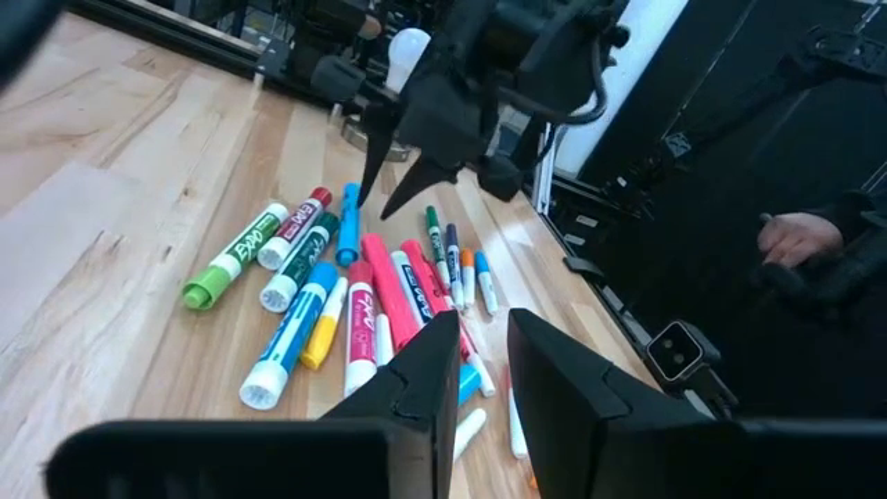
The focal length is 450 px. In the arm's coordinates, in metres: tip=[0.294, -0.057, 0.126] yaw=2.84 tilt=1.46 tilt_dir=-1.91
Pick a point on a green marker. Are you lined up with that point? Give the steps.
Green marker: at (204, 289)
Where the gripper would land if it went straight down: below the picture
Offset right in the picture ≈ -0.112 m
Offset up in the picture ≈ 0.125 m
Picture right, in the arm's axes = (cos(yaw), sin(yaw)) = (cos(2.84), sin(2.84)) = (-0.955, 0.297)
Picture up, in the arm's axes = (-sin(yaw), cos(yaw)) = (-0.297, -0.955)
Move = offset right × picture right + offset up × picture up = -0.112 × (-0.955, 0.297) + 0.125 × (-0.297, -0.955) = (0.070, -0.153) m
Goal = tip + move = (0.294, -0.057) + (0.070, -0.153) = (0.364, -0.210) m
Length of the move = √(0.070² + (-0.153)²) = 0.168 m
Lined up (within 0.02 m)? 0.168 ≥ 0.02, so no
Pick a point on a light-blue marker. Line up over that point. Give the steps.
Light-blue marker: at (264, 387)
Where the gripper would land if it went straight down: below the picture
Offset right in the picture ≈ -0.058 m
Offset up in the picture ≈ 0.073 m
Picture right, in the arm's axes = (cos(yaw), sin(yaw)) = (cos(2.84), sin(2.84)) = (-0.955, 0.297)
Picture up, in the arm's axes = (-sin(yaw), cos(yaw)) = (-0.297, -0.955)
Move = offset right × picture right + offset up × picture up = -0.058 × (-0.955, 0.297) + 0.073 × (-0.297, -0.955) = (0.034, -0.087) m
Goal = tip + move = (0.294, -0.057) + (0.034, -0.087) = (0.328, -0.144) m
Length of the move = √(0.034² + (-0.087)²) = 0.093 m
Lined up before moving (within 0.02 m)? 0.093 ≥ 0.02, so no
